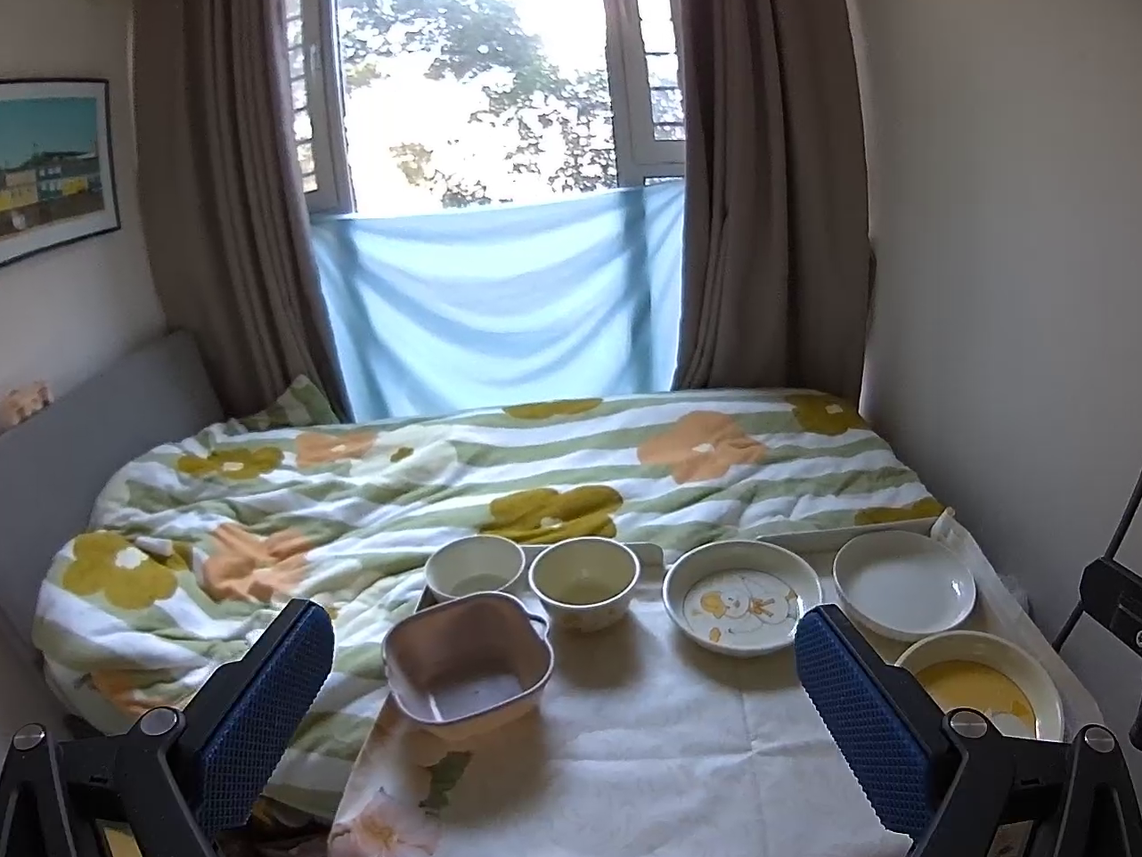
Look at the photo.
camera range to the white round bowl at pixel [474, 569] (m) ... 0.62
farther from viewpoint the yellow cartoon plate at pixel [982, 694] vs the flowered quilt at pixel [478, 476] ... flowered quilt
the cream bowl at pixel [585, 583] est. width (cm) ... 11
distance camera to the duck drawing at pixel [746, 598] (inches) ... 22
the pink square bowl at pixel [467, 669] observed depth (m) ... 0.51
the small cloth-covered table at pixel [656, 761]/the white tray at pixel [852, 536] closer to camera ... small cloth-covered table
